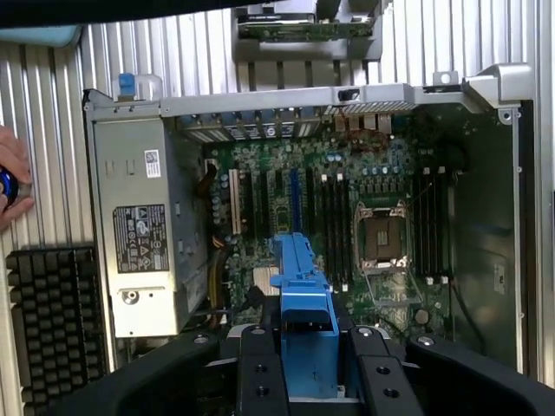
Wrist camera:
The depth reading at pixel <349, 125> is 448 mm.
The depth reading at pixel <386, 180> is 467 mm.
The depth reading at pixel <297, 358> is 117 mm.
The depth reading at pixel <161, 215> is 323 mm.
